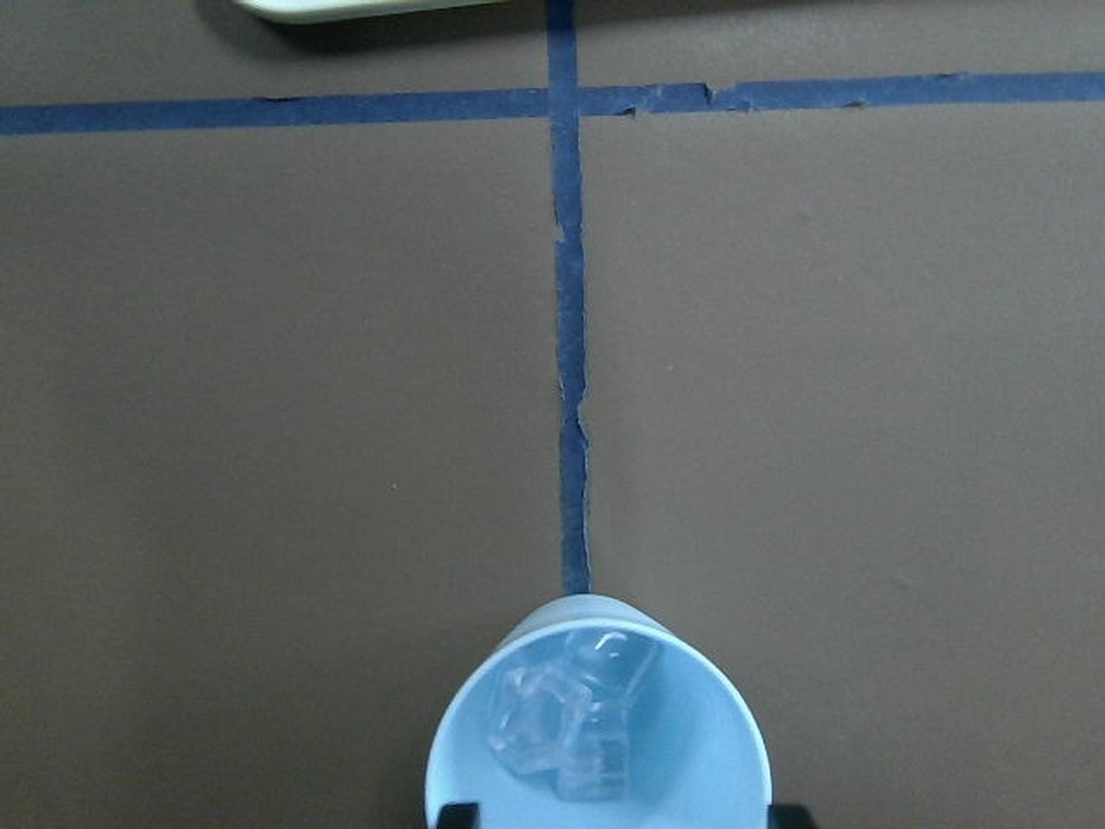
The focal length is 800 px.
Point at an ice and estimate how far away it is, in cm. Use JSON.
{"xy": [539, 708], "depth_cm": 25.1}
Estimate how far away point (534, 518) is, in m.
0.263
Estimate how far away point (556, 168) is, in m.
0.267
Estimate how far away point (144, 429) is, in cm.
26.5
